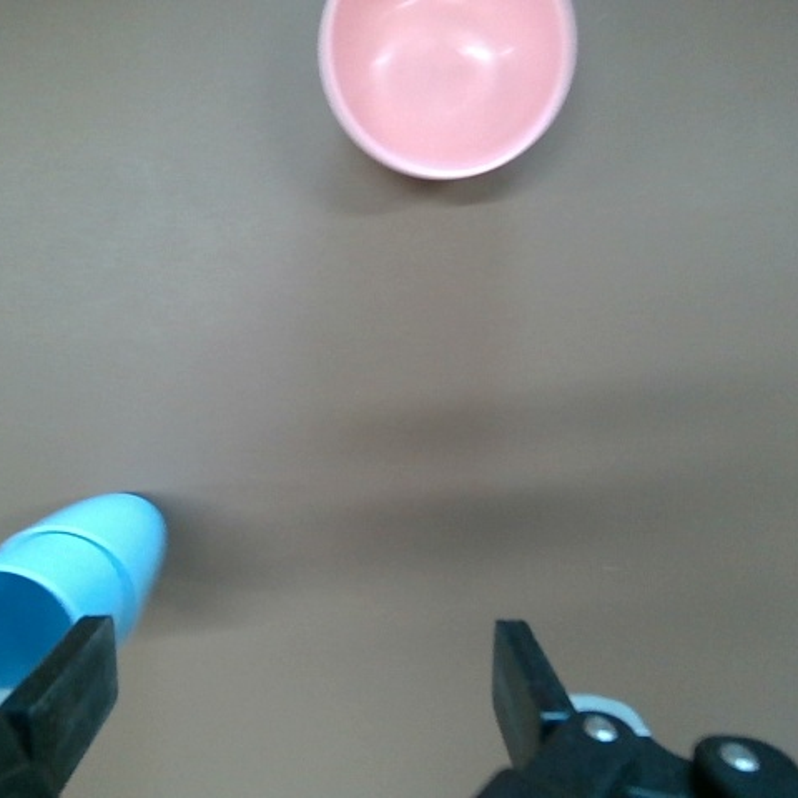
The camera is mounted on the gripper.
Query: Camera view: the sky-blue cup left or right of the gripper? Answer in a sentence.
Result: For alignment with the sky-blue cup, the direction of travel is left.
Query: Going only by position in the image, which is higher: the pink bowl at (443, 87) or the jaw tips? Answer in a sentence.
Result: In the image, the pink bowl at (443, 87) appears higher than the jaw tips.
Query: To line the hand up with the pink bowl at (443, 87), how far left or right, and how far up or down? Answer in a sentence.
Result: The planar move that aligns the end effector with the pink bowl is 6.7 cm to the right and 22.3 cm up.
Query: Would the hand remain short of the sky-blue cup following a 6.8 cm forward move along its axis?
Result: Yep
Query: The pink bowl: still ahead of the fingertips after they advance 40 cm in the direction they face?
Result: Nope
